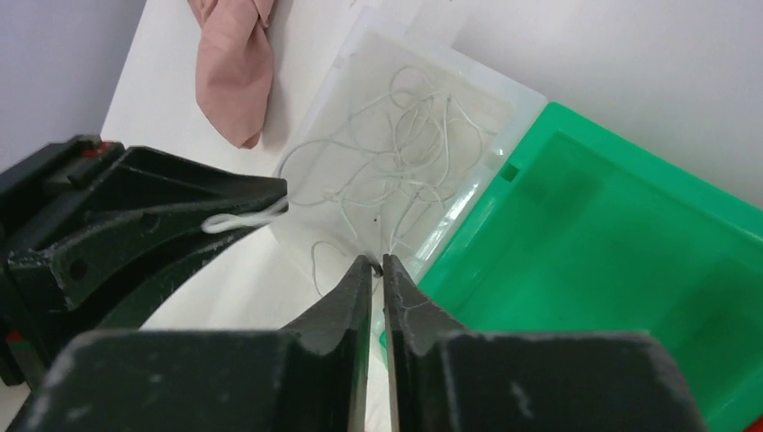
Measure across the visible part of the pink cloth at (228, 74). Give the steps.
True size ≈ 6.6 cm
Endpoints: (196, 74), (273, 74)
Size in pixels = 273 − 196 = 77 px
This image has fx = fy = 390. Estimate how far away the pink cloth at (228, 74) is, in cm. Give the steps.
Distance = focal length × true size ÷ size in pixels = 390 × 6.6 ÷ 77 = 33.4 cm
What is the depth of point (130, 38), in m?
0.546
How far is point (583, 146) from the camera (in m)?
0.160
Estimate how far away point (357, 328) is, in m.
0.086
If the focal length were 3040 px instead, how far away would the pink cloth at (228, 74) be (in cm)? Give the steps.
Distance = focal length × true size ÷ size in pixels = 3040 × 6.6 ÷ 77 = 260.6 cm
